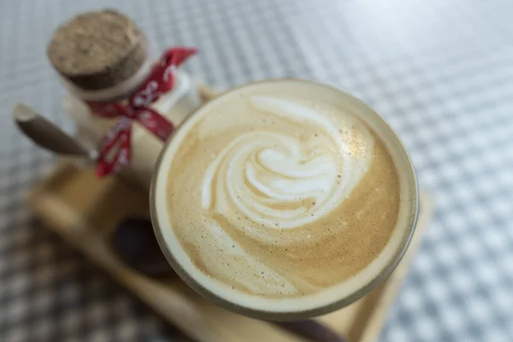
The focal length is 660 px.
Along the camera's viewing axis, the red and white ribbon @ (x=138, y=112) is 262 mm out.
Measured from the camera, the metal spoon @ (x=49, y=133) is 259 mm away.
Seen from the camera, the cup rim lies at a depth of 205 mm.
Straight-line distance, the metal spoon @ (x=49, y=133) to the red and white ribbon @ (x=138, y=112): 36 mm.
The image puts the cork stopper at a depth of 251 mm.
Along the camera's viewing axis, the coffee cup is 221 mm out.
